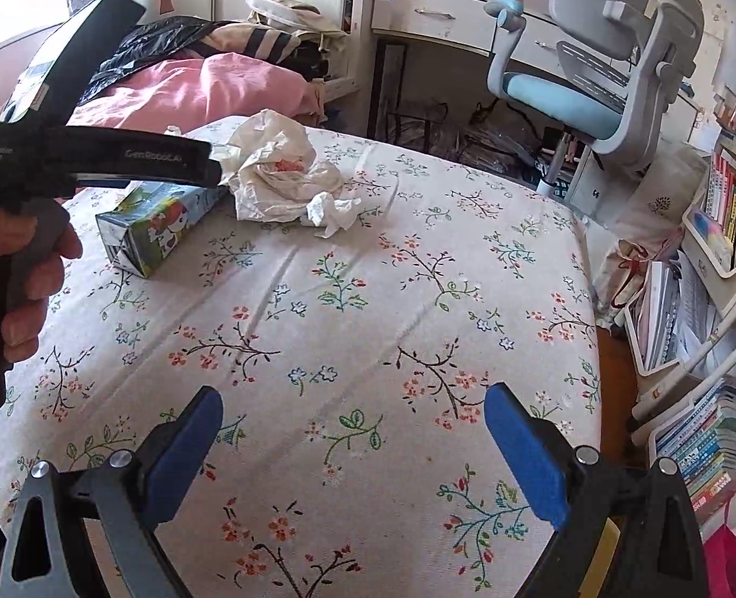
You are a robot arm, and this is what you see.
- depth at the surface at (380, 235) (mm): 240
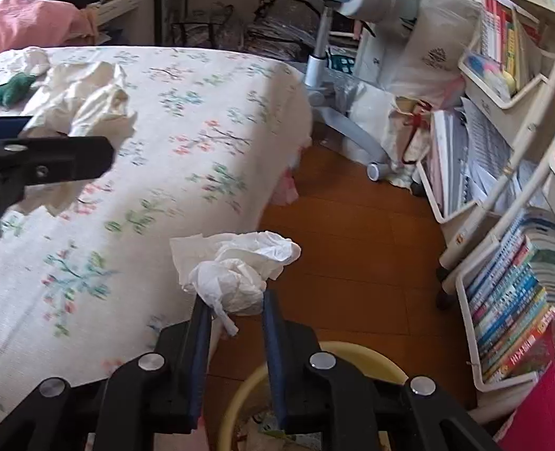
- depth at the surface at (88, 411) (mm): 59
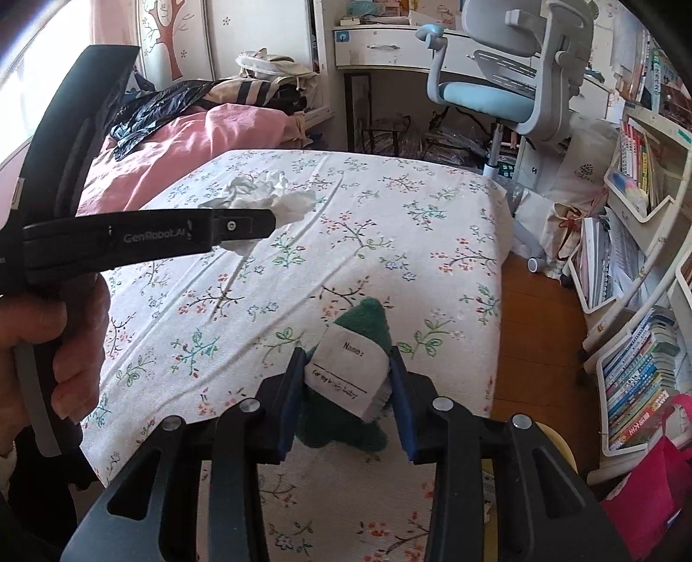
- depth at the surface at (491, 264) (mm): 198
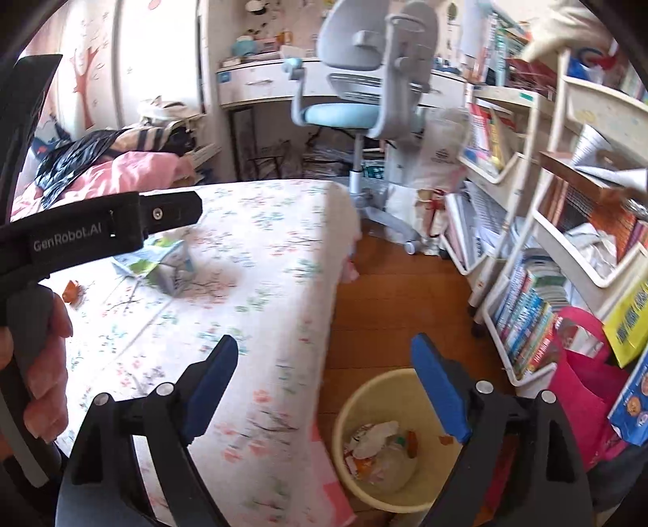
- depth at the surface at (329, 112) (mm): 626
